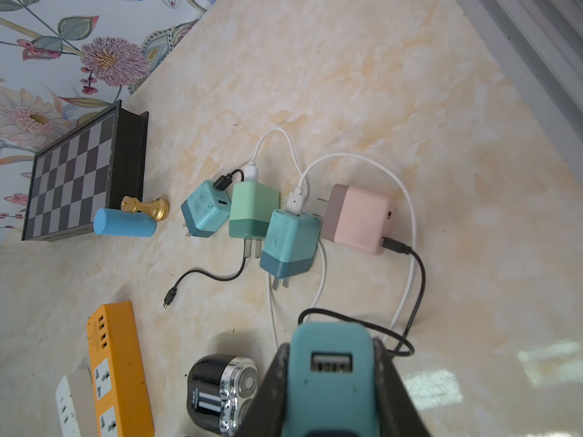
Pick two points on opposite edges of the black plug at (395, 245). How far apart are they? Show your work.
Real span ≈ 2.1 cm
Endpoints: (381, 241), (411, 251)
Apparent span = √((411 - 381)² + (251 - 241)²) = 32 px
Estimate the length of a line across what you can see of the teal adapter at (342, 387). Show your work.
Real span ≈ 2.6 cm
Endpoints: (286, 388), (375, 387)
Apparent span = √((375 - 286)² + (388 - 387)²) = 89 px
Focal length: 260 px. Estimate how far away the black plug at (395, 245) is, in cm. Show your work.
Distance = focal length · real span / apparent span = 260 · 2.1 / 32 = 17.1 cm
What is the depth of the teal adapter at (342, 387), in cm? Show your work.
Distance = focal length · real span / apparent span = 260 · 2.6 / 89 = 7.6 cm
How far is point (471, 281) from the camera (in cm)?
17.2
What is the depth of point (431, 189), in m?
0.192
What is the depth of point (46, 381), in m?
0.443
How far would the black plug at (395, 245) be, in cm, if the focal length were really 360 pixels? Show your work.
Distance = focal length · real span / apparent span = 360 · 2.1 / 32 = 23.6 cm
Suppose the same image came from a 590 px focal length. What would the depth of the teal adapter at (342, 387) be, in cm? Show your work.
Distance = focal length · real span / apparent span = 590 · 2.6 / 89 = 17.2 cm
